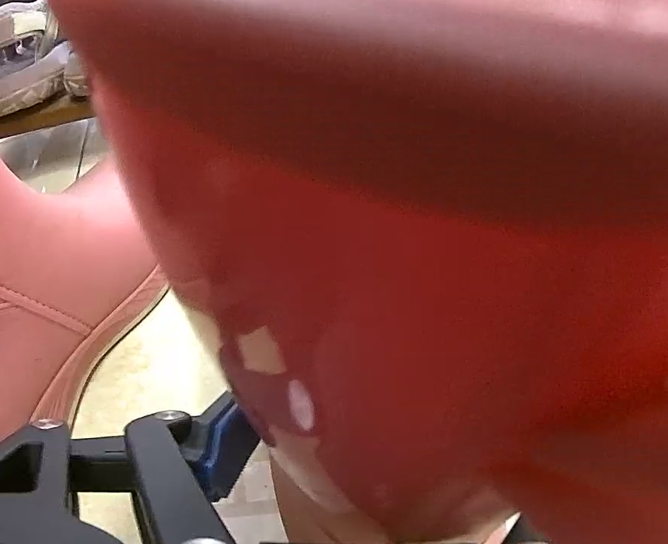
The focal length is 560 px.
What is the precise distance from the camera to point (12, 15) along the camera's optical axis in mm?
274

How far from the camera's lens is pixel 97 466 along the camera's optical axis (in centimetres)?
8.3

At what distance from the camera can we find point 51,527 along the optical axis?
0.192ft

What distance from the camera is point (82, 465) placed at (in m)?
0.082

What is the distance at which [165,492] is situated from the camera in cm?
7.1

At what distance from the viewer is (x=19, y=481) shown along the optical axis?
0.257ft

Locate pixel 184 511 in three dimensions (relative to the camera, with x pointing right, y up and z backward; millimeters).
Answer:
(-20, -31, -67)

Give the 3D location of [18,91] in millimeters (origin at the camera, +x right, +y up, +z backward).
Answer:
(-193, 106, -290)

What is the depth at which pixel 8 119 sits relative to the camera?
0.296m

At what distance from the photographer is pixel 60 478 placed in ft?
0.237

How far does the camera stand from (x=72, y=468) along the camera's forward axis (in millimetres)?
81
